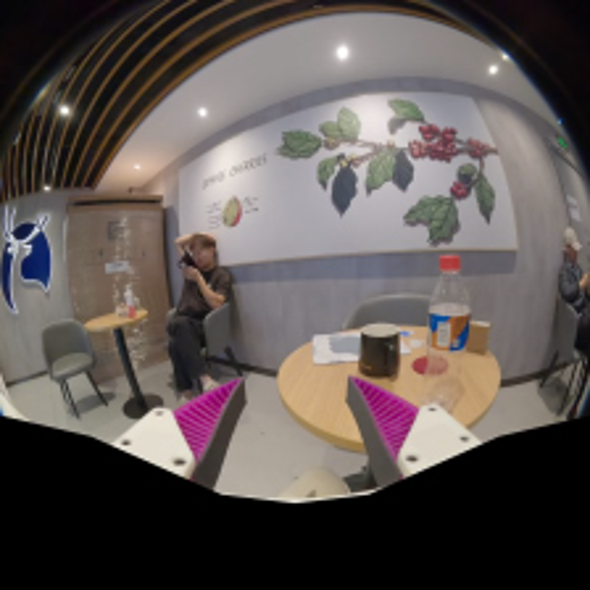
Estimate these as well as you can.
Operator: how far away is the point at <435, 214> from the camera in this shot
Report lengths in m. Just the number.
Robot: 1.15
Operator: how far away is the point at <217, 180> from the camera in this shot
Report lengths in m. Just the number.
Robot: 1.86
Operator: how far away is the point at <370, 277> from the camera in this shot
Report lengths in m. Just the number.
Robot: 1.43
